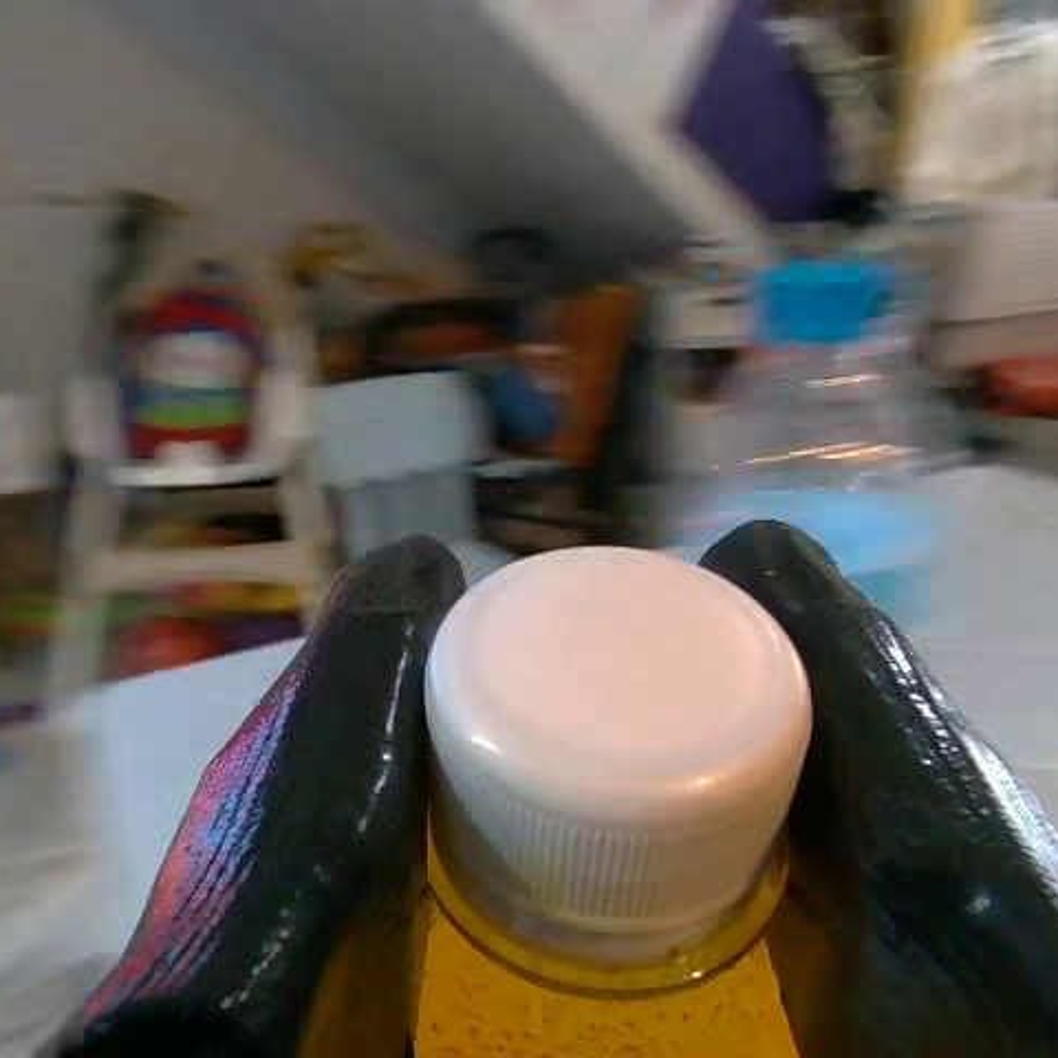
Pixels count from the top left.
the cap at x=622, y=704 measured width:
2.5 centimeters
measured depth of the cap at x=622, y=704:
6.2 centimeters
